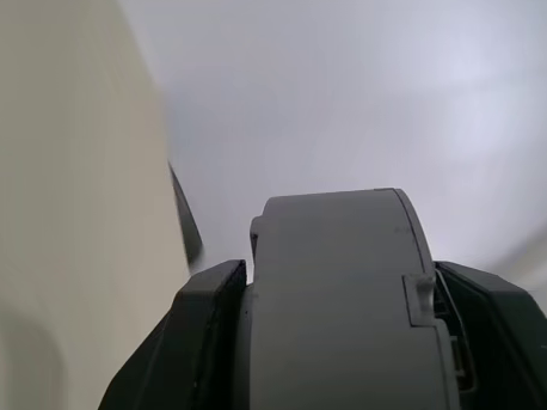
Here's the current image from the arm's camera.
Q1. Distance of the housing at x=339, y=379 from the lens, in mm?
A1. 63 millimeters.

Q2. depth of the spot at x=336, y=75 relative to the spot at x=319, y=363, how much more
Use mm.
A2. 805 millimeters.

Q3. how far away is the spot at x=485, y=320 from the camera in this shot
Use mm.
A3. 70 millimeters.

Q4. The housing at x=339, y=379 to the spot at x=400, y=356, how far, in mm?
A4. 9 millimeters.

